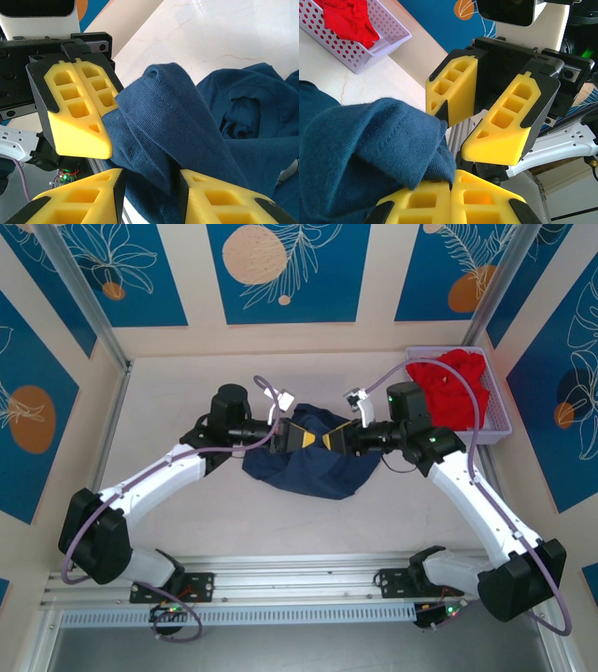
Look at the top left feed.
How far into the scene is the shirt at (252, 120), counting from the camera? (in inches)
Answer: About 11.4 inches.
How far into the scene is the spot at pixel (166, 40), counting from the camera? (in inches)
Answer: About 22.7 inches.
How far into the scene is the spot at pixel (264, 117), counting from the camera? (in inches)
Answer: About 10.7 inches.
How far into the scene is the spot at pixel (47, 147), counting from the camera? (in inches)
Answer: About 17.6 inches.
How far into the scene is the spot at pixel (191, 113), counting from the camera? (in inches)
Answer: About 3.9 inches.
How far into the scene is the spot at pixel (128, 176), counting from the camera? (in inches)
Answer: About 4.0 inches.
